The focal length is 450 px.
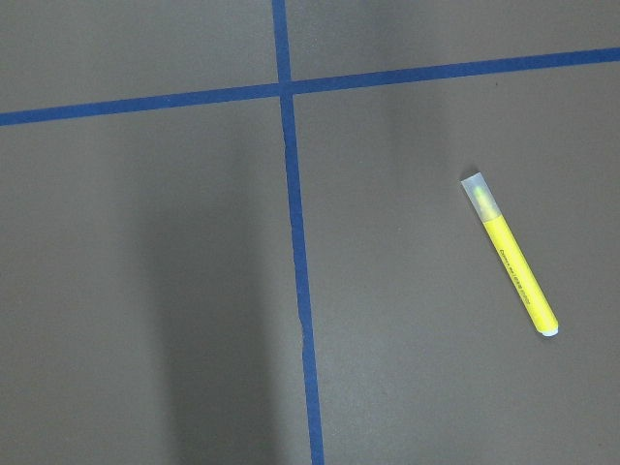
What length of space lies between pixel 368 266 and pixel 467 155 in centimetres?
11.5

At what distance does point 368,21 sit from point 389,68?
39 mm

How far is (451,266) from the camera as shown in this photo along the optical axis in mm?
348

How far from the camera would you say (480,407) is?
0.351 metres

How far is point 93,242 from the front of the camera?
1.190 ft

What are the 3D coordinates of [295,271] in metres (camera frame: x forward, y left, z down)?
(0.355, 0.011, 0.032)

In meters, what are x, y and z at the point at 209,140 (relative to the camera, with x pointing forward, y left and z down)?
(0.354, 0.080, -0.071)

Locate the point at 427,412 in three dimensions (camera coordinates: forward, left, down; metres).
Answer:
(0.354, -0.093, 0.144)

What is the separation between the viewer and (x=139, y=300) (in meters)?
0.363

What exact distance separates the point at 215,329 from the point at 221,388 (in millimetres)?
48

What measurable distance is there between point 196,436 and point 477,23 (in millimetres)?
394

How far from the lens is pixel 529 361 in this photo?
348mm

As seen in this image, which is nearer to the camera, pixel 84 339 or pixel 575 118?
pixel 575 118

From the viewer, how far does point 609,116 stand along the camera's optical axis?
0.337m

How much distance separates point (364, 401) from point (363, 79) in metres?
0.253

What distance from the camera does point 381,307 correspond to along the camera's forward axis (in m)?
0.353

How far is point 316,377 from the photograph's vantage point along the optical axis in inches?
14.06

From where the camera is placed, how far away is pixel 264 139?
352 mm

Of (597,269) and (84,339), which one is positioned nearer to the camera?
(597,269)

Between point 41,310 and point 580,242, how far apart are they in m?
0.434
